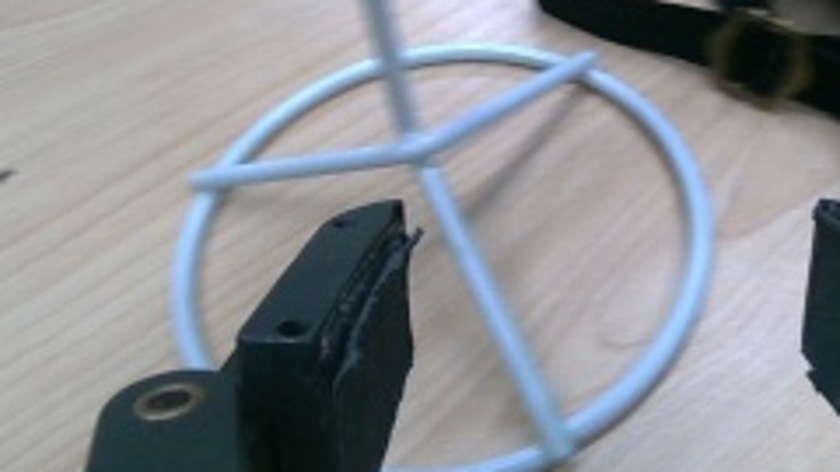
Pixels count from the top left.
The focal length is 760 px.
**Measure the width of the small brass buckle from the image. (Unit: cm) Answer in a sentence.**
The small brass buckle has a width of 2.7 centimeters.

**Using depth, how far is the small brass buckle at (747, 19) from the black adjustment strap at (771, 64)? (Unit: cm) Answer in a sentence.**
Taking depth into account, the small brass buckle at (747, 19) and the black adjustment strap at (771, 64) are 1.5 centimeters apart.

